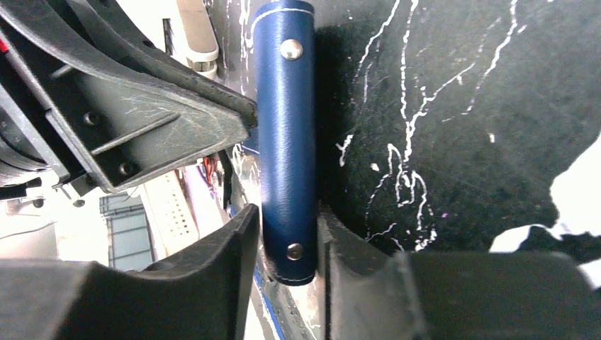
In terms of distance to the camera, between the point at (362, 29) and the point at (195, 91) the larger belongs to the point at (195, 91).
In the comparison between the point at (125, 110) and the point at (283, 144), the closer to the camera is the point at (283, 144).
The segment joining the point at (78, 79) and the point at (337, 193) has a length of 13.6 cm.
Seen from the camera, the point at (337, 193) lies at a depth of 13.9 cm.
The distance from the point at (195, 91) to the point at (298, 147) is 8.1 cm.
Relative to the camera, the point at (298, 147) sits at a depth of 11.8 cm.
